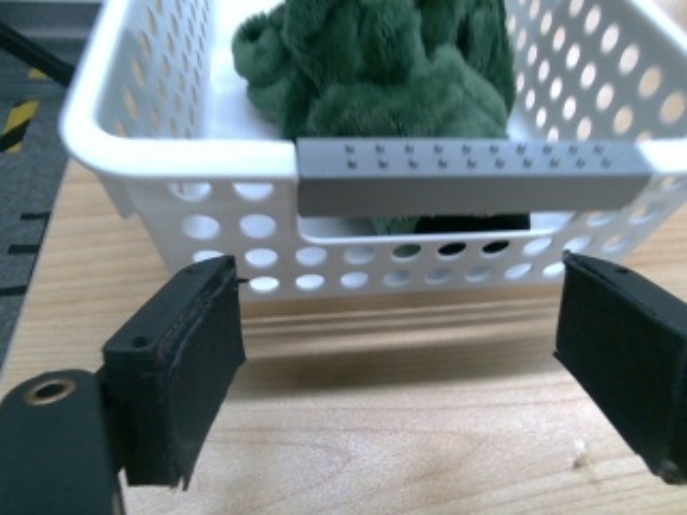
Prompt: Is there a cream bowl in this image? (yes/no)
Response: No.

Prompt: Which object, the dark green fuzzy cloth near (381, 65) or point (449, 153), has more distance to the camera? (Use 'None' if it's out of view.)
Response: The dark green fuzzy cloth near (381, 65).

